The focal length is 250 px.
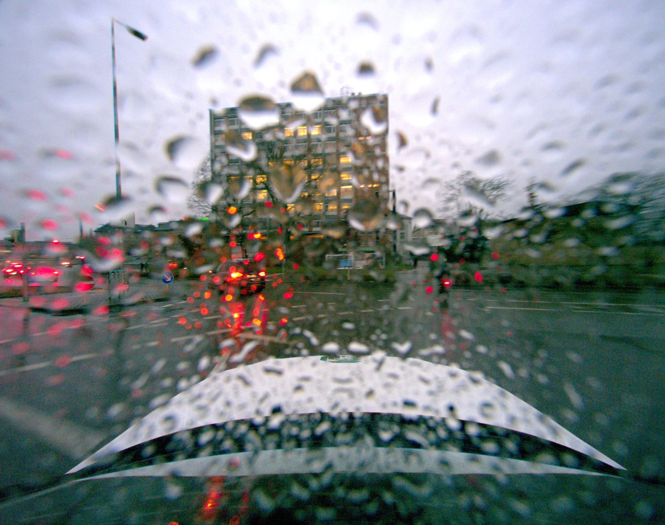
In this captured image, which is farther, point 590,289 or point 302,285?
point 302,285

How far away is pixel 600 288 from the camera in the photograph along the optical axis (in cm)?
1403

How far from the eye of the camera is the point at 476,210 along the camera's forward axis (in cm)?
4318

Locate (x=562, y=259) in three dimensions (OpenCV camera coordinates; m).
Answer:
(26.98, -0.20, 29.74)

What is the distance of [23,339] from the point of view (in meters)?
7.97

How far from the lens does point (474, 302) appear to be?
30.4 ft

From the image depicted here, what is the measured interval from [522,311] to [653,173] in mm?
21220

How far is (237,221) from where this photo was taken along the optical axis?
98.3 feet

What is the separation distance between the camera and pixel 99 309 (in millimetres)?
9240

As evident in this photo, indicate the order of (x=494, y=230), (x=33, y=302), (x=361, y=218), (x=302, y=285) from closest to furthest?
1. (x=33, y=302)
2. (x=302, y=285)
3. (x=494, y=230)
4. (x=361, y=218)

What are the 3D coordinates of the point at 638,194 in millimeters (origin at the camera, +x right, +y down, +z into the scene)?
(22083, -4803, 18200)

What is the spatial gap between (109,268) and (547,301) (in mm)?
16735

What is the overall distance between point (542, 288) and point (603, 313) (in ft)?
29.8

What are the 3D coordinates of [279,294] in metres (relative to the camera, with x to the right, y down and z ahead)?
(-2.86, 1.66, 12.31)

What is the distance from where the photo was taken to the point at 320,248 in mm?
39529

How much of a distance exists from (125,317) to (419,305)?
11480mm

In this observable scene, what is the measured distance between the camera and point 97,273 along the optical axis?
30.6 feet

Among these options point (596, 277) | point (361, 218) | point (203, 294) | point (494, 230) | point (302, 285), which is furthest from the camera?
point (361, 218)

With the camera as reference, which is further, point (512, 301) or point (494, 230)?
point (494, 230)

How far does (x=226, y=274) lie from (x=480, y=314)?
404 inches

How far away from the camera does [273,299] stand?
10849 mm

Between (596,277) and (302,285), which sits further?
(302,285)

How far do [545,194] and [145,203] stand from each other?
849 inches
